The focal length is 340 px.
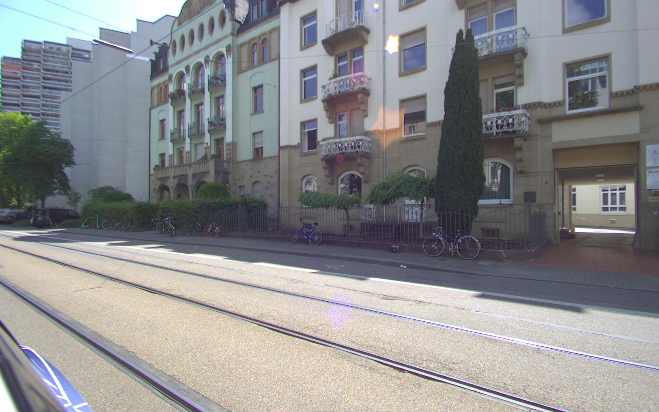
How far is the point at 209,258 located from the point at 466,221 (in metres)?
8.51

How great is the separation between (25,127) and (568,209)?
57092 mm

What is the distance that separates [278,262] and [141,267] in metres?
3.71

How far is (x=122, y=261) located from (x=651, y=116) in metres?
18.6

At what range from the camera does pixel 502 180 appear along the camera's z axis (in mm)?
15706

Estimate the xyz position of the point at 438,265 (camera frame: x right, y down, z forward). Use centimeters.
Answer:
(320, 166, 964)

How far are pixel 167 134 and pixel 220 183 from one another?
12457mm

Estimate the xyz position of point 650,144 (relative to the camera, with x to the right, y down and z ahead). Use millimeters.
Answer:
(11700, -2119, 12270)

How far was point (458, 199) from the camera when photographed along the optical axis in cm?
1108

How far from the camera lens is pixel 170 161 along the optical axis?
33.1 metres

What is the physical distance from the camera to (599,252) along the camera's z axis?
1159 centimetres

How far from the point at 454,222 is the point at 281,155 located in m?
15.1

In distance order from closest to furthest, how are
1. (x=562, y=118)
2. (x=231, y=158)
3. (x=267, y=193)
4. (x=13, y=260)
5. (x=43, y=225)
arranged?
(x=13, y=260) → (x=562, y=118) → (x=267, y=193) → (x=231, y=158) → (x=43, y=225)

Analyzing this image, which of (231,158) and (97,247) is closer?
(97,247)

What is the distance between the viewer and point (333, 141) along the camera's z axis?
1949cm

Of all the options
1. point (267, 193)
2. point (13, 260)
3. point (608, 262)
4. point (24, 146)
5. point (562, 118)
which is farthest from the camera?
point (24, 146)

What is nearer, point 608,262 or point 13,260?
point 608,262

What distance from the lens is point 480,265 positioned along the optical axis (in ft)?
31.2

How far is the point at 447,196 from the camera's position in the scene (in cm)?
1142

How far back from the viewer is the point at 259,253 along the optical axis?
42.9 ft

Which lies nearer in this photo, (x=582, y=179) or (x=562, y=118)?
(x=562, y=118)

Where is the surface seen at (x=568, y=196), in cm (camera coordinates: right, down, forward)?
(1718, -55, 2409)

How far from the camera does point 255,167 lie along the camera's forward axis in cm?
2596
